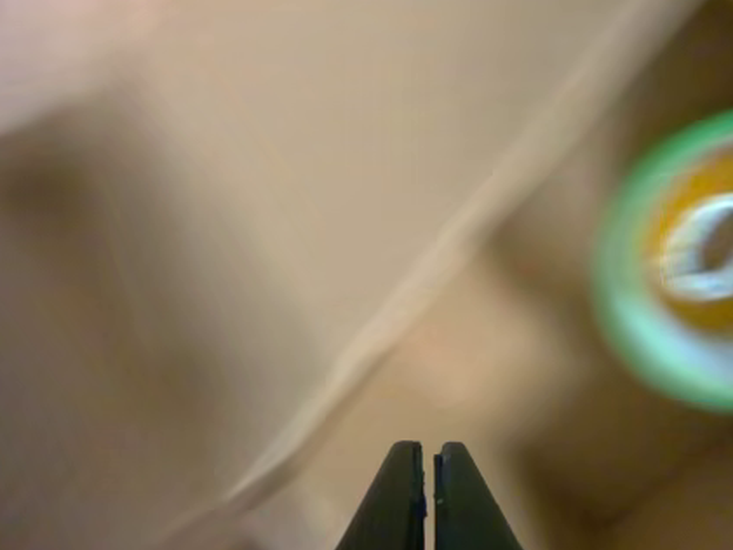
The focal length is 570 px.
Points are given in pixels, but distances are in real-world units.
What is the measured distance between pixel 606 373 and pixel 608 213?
66 millimetres

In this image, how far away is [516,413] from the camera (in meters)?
0.242

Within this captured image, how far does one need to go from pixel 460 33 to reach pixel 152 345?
213 millimetres

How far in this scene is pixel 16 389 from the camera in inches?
13.79

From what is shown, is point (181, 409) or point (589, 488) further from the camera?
point (181, 409)

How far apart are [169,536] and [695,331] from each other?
309 millimetres

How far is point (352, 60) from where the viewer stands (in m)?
0.220

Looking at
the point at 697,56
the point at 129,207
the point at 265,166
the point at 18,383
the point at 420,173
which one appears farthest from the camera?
the point at 18,383

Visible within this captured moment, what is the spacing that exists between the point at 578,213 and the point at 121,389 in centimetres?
25.4

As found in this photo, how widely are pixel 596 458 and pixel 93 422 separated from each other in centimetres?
27.1

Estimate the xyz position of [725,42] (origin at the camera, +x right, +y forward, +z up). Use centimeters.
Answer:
(11.9, 17.2, 7.7)

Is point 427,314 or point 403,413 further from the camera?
point 403,413

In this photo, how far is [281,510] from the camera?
309 millimetres

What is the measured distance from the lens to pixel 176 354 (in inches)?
11.79

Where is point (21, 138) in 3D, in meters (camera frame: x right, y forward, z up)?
(-0.163, 0.291, 0.066)

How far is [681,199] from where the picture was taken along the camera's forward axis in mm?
178

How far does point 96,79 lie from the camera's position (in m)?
0.265

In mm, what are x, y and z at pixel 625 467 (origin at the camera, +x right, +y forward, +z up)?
(111, 230, -82)

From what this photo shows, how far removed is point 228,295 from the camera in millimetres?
276

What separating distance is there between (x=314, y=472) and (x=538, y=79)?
0.214m

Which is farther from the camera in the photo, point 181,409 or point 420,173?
point 181,409

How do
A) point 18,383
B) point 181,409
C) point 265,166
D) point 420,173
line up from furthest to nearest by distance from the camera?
point 18,383
point 181,409
point 265,166
point 420,173

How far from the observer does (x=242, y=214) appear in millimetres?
259
